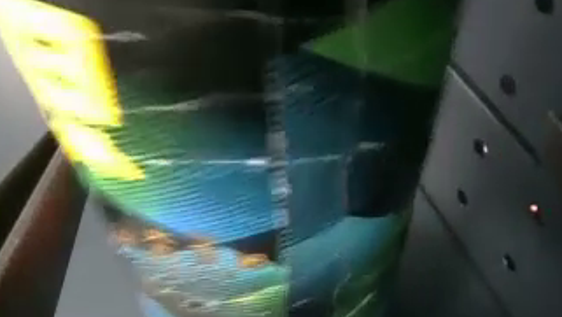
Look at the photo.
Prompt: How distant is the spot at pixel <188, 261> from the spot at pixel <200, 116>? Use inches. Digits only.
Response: 1.3

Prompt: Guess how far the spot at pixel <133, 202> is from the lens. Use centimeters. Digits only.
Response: 8.2

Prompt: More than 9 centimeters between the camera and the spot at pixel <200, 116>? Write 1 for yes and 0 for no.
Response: 0

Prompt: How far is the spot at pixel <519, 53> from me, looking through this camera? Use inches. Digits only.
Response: 5.2

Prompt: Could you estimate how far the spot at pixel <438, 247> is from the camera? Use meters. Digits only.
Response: 0.199

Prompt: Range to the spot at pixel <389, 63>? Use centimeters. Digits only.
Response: 6.5

